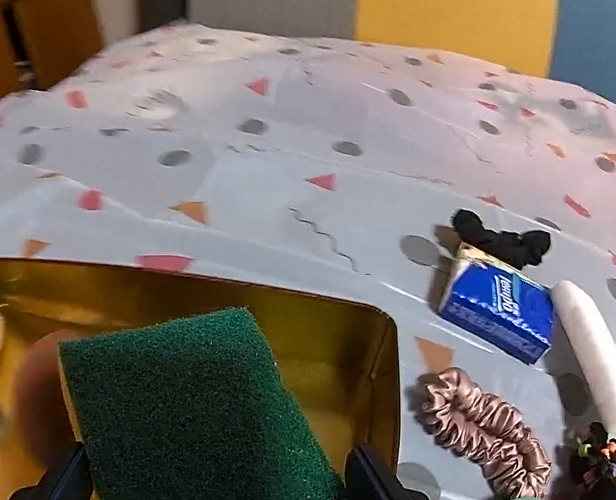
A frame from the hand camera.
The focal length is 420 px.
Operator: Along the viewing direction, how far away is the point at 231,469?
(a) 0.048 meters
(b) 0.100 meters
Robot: b
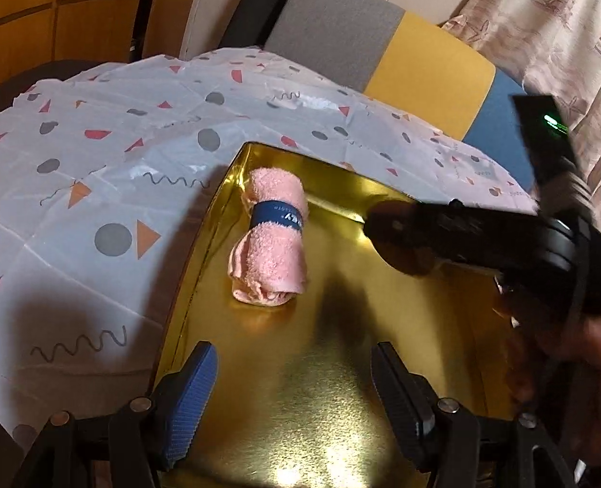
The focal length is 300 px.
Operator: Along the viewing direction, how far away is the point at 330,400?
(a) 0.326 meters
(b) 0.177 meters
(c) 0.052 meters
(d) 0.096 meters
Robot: b
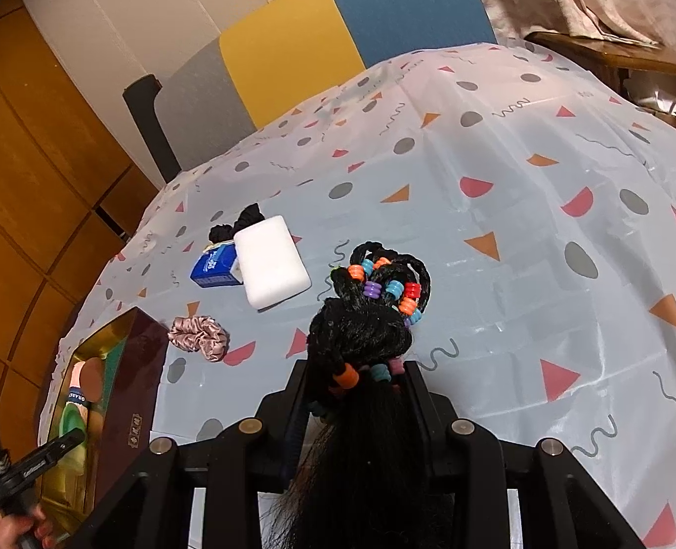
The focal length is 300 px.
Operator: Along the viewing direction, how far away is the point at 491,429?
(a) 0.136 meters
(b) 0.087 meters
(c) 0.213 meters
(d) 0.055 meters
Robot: a
